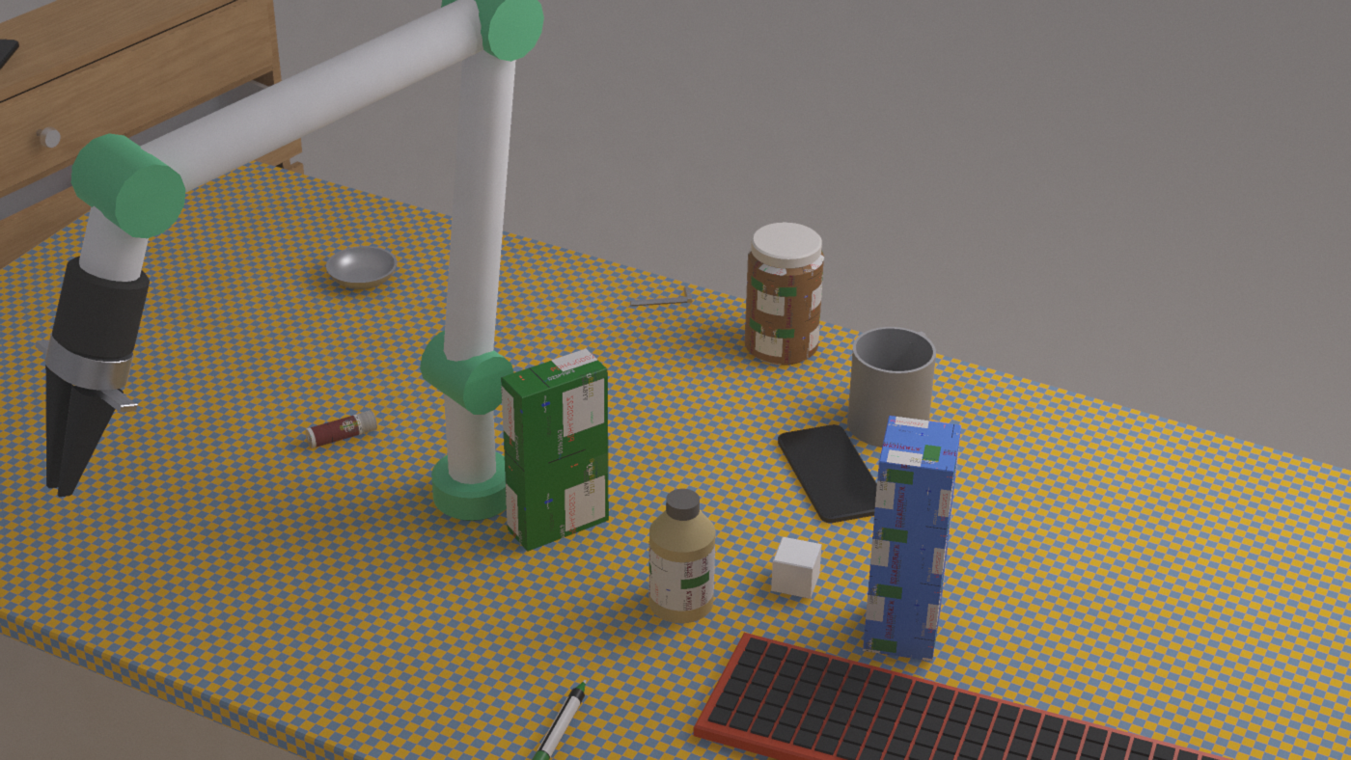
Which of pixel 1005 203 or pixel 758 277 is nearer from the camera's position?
pixel 758 277

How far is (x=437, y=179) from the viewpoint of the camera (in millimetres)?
3872

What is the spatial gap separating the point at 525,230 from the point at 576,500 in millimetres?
1810

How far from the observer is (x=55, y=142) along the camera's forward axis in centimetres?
273.0

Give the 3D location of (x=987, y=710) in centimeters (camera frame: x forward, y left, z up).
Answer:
(176.9, -26.7, -28.3)

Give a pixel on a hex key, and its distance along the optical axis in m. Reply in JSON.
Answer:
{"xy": [664, 300], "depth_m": 2.323}

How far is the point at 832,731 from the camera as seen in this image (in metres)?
1.746

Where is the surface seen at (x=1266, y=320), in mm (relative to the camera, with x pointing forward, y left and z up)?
(3507, -1002, 101)

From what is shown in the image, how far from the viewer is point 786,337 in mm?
2201

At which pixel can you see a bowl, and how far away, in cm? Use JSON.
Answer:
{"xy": [361, 266], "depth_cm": 237.6}

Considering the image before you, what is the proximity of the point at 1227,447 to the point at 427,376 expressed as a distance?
0.820 metres

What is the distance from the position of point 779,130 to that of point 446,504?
7.173 feet

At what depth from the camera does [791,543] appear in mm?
1919

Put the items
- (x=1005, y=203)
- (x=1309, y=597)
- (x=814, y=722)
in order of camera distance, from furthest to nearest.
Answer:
(x=1005, y=203) → (x=1309, y=597) → (x=814, y=722)

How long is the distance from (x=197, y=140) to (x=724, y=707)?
64.4cm

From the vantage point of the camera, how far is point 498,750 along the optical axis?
174.6 centimetres

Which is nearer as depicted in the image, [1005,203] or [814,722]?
[814,722]

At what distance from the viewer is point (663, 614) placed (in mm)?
1883

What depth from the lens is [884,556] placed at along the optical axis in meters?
1.789
